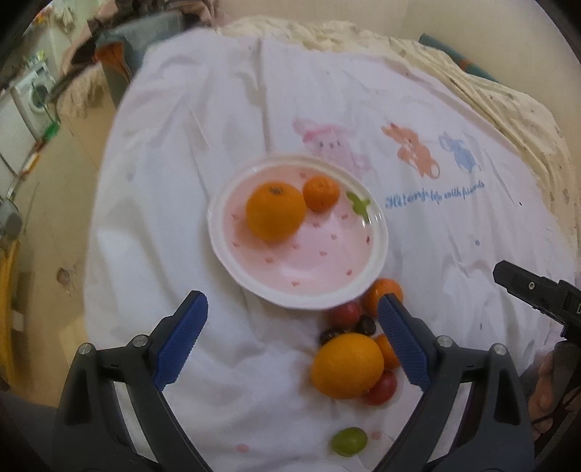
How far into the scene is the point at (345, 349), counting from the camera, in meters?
0.157 meters
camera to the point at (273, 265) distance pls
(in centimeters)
22.7 centimeters
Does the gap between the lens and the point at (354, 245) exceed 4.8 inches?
yes
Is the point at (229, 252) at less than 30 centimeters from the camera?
yes
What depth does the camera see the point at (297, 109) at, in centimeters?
36.1 centimeters
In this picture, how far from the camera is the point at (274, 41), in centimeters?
48.6 centimeters
